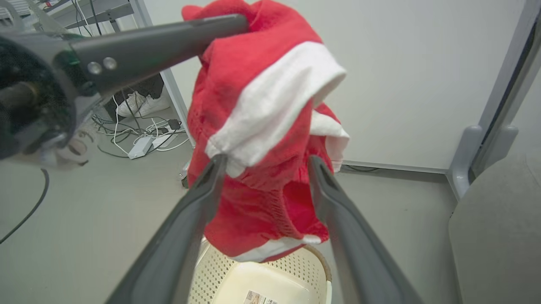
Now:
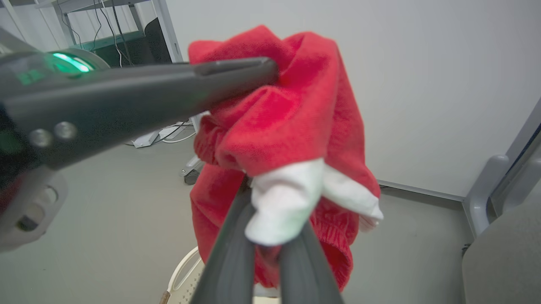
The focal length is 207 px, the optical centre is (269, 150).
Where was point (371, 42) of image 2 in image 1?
[344, 33]
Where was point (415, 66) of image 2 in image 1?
[386, 52]
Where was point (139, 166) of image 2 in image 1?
[135, 176]
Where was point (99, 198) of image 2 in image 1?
[99, 210]
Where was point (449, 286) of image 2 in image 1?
[441, 251]
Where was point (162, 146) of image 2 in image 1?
[156, 155]
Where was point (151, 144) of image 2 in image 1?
[145, 154]
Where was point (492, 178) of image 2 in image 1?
[469, 148]
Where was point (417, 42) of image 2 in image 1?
[385, 29]
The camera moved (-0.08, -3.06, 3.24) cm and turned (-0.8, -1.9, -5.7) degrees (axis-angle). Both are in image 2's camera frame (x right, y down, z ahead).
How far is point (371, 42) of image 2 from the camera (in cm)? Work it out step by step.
In image 1: (344, 33)
Lens distortion: small
Without the rotation = (344, 33) rotated by (0.8, 1.9, 5.7) degrees = (364, 36)
Disparity in x = 364 - 371 = -7 px, too small to triangulate
Depth by eye ~ 46.5 cm
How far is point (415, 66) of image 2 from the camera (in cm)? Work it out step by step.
In image 1: (386, 52)
Lens distortion: small
Without the rotation = (386, 52) rotated by (0.8, 1.9, 5.7) degrees = (406, 59)
Disparity in x = 406 - 415 = -9 px, too small to triangulate
Depth by eye ~ 45.5 cm
